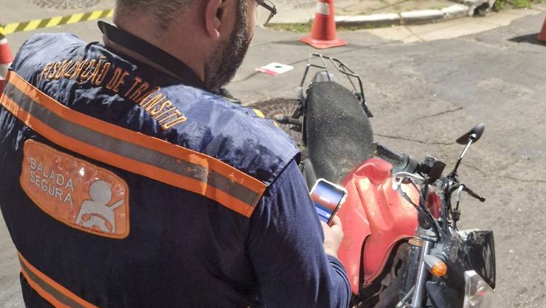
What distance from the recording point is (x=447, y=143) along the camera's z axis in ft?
18.1

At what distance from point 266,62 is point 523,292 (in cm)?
432

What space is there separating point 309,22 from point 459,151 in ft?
14.0

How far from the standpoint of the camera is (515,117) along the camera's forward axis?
609 centimetres

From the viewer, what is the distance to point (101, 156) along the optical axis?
4.35 feet

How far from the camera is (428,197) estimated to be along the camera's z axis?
7.73 feet

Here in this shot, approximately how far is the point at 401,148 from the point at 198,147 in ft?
13.8

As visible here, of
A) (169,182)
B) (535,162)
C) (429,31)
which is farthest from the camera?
(429,31)

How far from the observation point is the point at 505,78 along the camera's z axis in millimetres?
7144

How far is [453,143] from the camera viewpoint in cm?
553

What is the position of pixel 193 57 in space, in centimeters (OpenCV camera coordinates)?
(-18, -22, 141)

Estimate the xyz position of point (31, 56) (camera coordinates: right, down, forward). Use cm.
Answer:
(-64, -26, 165)

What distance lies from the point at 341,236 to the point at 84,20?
7.29m

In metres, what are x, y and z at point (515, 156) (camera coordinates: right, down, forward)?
(2.10, 0.02, 5.38)

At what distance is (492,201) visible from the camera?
15.4ft

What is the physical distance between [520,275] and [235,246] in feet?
10.3

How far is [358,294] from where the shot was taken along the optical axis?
8.44 feet

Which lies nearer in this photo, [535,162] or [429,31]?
[535,162]

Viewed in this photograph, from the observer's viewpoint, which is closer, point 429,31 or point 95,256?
point 95,256

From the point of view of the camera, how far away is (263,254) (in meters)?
1.35

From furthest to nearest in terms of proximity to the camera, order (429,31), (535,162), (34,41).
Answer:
(429,31) > (535,162) > (34,41)

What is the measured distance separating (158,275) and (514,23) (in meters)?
9.31

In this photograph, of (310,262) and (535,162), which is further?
(535,162)
